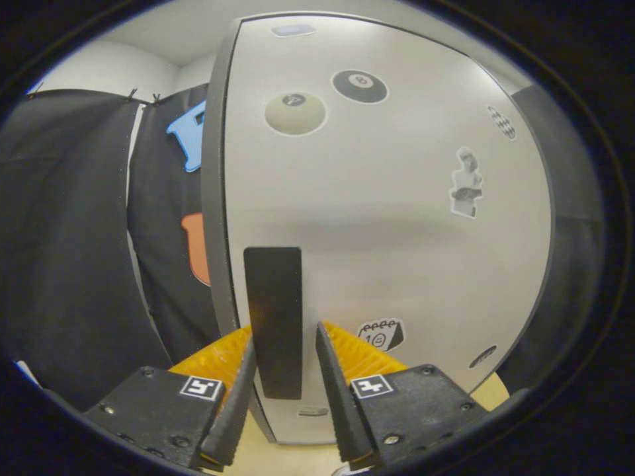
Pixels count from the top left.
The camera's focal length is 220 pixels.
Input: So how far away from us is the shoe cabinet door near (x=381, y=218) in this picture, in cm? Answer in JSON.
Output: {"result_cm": 14.2}
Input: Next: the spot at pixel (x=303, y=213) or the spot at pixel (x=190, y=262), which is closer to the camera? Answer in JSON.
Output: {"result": "spot at pixel (x=303, y=213)"}
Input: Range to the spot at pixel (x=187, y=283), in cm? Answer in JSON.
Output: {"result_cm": 70.0}
